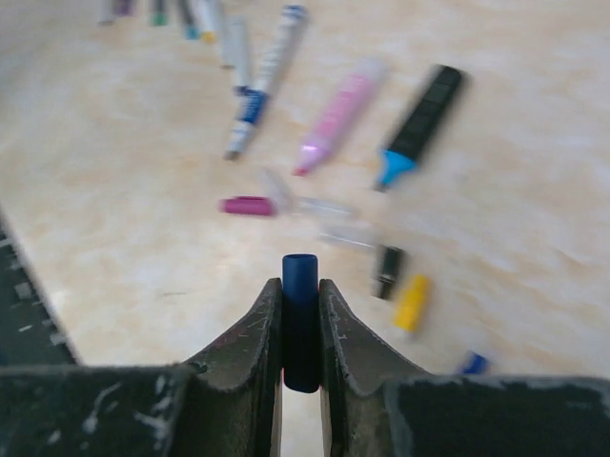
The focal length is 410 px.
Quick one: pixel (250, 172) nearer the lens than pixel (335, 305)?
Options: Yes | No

No

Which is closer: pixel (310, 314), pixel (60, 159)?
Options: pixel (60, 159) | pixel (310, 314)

pixel (310, 314)

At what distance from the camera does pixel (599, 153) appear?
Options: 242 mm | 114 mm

242 mm

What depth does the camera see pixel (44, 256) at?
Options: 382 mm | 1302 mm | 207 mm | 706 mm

382 mm

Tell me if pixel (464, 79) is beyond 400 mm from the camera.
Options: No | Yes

No

